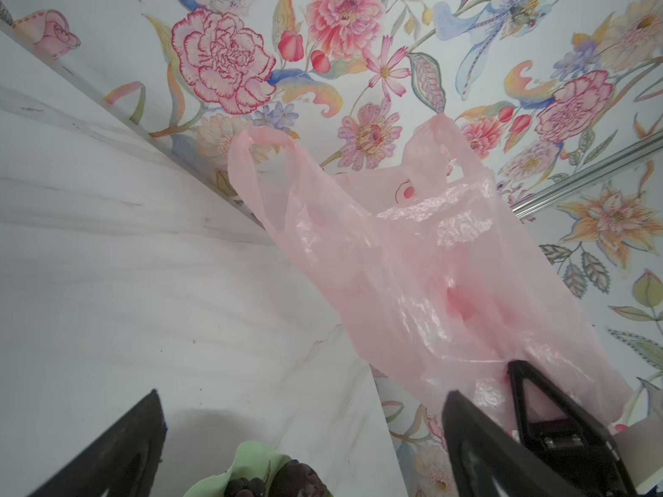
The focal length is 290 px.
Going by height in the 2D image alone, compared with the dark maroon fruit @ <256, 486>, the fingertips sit higher.
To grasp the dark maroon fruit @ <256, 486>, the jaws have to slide left.
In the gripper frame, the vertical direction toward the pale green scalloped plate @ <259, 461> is down.
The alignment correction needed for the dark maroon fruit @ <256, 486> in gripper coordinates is 42 millimeters to the left and 209 millimeters down.
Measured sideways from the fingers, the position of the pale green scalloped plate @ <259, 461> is 43 millimeters to the left.
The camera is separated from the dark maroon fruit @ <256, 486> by 258 millimeters.
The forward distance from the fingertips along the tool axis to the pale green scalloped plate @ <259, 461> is 101 millimeters.
